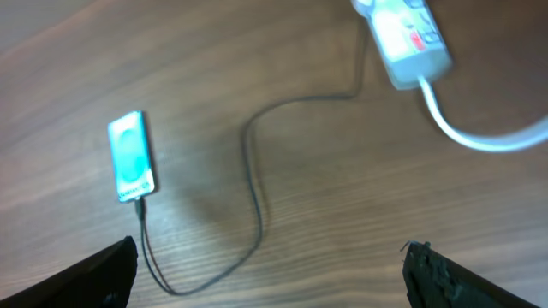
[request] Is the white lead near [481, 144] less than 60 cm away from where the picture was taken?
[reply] Yes.
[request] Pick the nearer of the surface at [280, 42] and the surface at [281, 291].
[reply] The surface at [281, 291].
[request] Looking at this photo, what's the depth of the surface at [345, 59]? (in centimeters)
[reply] 38.7 cm.
